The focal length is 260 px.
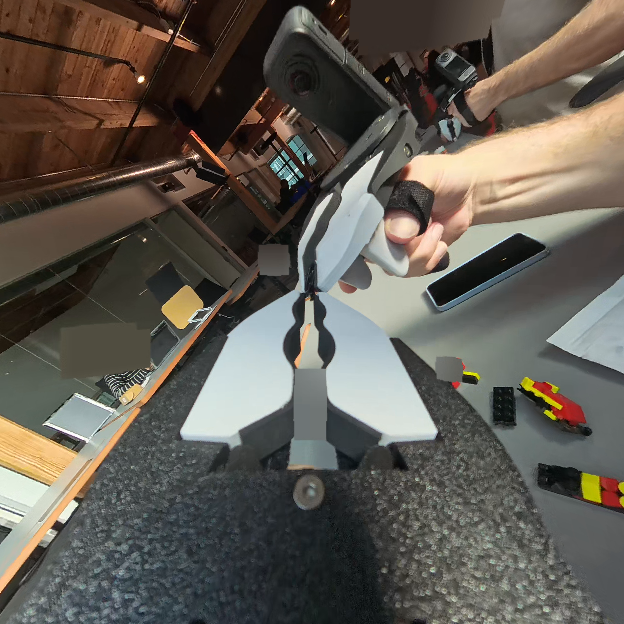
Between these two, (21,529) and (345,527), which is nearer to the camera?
(345,527)

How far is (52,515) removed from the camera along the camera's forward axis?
1048mm

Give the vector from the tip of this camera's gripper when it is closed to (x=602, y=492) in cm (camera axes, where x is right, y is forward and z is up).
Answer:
(18.6, 2.3, -12.4)

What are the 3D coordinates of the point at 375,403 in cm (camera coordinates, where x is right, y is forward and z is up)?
(1.7, 7.1, -2.5)

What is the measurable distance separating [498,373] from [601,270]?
0.505 feet

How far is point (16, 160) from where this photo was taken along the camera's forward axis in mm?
3197

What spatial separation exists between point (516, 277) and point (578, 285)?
0.07 meters

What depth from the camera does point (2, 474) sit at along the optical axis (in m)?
2.32

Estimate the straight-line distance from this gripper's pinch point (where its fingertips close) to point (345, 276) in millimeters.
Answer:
50

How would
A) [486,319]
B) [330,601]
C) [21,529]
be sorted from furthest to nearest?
[21,529] > [486,319] > [330,601]

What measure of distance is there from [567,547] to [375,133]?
29.4cm

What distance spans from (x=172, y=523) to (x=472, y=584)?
0.161ft

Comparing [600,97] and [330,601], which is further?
[600,97]

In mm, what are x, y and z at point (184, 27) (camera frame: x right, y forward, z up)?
(-1735, 3562, 3871)

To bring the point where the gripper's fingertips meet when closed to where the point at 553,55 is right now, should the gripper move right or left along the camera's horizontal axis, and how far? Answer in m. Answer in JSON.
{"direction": "right", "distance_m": 0.459}

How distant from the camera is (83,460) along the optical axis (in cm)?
141.4

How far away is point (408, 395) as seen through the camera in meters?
0.07

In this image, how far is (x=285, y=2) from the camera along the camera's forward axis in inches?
140.91

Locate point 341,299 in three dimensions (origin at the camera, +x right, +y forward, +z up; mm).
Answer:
(75, 675, 33)

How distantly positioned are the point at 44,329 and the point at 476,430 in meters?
4.37

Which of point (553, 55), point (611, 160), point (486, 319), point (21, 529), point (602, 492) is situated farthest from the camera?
point (21, 529)

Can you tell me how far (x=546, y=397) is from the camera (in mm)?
211

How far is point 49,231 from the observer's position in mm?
3538

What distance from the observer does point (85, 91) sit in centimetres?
320.2

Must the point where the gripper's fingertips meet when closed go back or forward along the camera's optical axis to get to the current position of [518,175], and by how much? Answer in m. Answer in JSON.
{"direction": "forward", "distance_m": 0.062}

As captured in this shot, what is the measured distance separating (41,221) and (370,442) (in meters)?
5.17

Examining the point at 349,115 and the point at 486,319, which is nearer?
the point at 349,115
